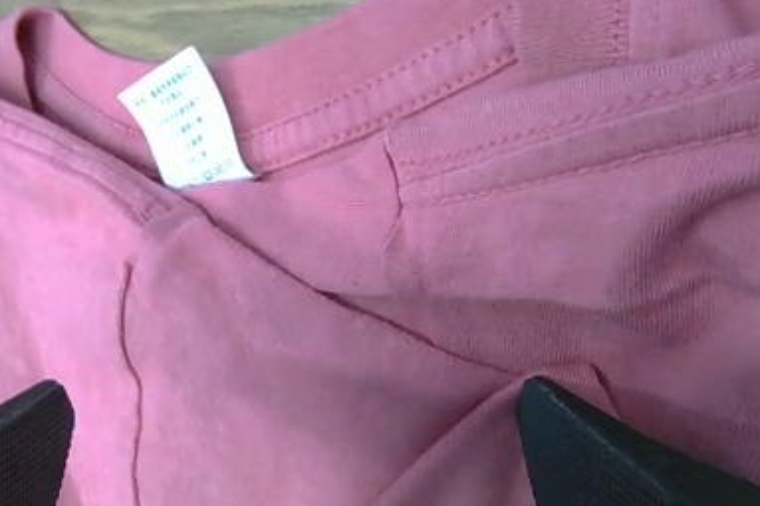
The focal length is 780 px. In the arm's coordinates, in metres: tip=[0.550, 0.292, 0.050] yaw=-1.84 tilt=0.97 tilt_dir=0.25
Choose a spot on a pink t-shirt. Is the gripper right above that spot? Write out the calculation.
Pink t-shirt: at (584, 157)
Where the gripper would land: (353, 377)
Gap right in the image: about 0.050 m
Gap up in the image: about 0.043 m
Image right, in the arm's axes = (cos(yaw), sin(yaw)) = (cos(-1.84), sin(-1.84)) = (-0.266, -0.964)
Image up, in the arm's axes = (-sin(yaw), cos(yaw)) = (0.964, -0.266)
Move = gap right * image right + gap up * image up = 0.050 * (-0.266, -0.964) + 0.043 * (0.964, -0.266) = (0.028, -0.060) m
New position = tip + move = (0.550, 0.292) + (0.028, -0.060) = (0.578, 0.232) m
Length of the move = sqrt(0.028^2 + (-0.060)^2) = 0.066 m
Lined up (within 0.02 m)? 0.066 >= 0.02, so no
